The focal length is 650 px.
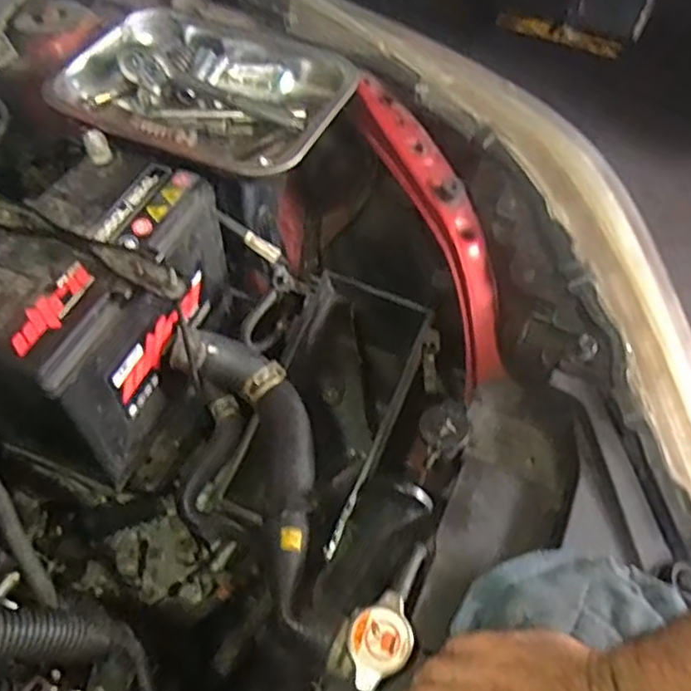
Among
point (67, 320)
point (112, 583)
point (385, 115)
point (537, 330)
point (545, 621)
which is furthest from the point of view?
point (112, 583)

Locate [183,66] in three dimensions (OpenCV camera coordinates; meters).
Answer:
(-0.159, -0.273, 0.639)

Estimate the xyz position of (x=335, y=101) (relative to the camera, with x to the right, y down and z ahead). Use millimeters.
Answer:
(-10, -227, 608)

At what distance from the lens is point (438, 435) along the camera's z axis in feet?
1.78

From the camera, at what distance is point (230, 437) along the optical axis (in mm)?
621

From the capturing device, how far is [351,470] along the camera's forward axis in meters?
0.65

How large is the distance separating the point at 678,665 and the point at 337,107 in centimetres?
50.4

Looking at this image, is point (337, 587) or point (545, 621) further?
point (337, 587)

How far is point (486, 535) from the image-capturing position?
1.618 feet

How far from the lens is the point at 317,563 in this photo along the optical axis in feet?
1.85

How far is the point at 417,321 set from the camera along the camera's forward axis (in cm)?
65.2

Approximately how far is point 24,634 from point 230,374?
270 millimetres

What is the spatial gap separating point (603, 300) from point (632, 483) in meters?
0.16

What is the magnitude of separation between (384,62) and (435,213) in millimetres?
172

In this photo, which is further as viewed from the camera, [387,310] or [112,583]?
[112,583]

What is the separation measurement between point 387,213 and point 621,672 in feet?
2.06

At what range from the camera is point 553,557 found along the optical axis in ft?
1.50

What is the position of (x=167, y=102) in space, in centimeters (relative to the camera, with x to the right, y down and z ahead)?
(-17.4, -23.8, 63.9)

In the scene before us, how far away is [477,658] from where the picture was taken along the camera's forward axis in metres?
0.40

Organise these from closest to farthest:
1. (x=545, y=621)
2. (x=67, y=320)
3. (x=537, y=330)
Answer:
1. (x=545, y=621)
2. (x=67, y=320)
3. (x=537, y=330)

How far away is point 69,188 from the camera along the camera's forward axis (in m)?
0.56

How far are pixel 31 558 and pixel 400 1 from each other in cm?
235.6

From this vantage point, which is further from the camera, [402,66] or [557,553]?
[402,66]
